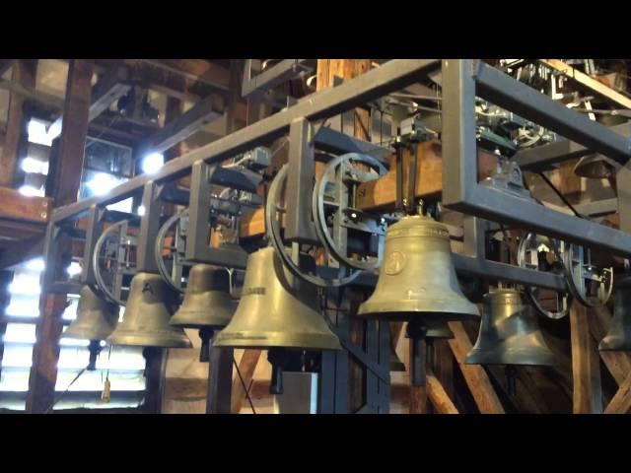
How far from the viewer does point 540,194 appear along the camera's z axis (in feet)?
16.4

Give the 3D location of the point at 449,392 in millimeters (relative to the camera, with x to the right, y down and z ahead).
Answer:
(1016, 1189, 5336)

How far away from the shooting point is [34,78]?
5.48m

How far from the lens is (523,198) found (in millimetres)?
1523

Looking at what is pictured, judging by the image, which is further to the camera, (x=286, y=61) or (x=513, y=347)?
(x=286, y=61)

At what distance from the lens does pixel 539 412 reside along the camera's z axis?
5.22 m

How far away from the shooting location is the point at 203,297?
2508 millimetres

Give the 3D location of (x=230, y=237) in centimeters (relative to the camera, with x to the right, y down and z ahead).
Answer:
(-29, 0, 235)

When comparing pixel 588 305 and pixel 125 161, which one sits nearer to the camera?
pixel 588 305

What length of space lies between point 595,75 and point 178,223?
1961 mm

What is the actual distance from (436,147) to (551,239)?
1001 millimetres

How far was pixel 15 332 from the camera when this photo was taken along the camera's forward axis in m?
5.43

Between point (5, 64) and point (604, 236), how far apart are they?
469 centimetres

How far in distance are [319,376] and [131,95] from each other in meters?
3.98

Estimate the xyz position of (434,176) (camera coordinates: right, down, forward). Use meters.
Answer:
(0.28, -0.14, 1.63)

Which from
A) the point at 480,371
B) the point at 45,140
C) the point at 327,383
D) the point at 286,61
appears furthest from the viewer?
the point at 45,140

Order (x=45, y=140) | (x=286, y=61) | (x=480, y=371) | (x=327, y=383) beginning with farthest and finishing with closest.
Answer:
(x=45, y=140)
(x=480, y=371)
(x=286, y=61)
(x=327, y=383)

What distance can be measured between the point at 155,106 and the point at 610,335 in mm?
4951

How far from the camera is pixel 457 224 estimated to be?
4.51 metres

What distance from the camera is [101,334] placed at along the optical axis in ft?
10.1

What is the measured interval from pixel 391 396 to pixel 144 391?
205 centimetres

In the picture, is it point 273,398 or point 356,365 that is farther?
point 273,398

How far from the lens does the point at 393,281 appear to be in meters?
1.71
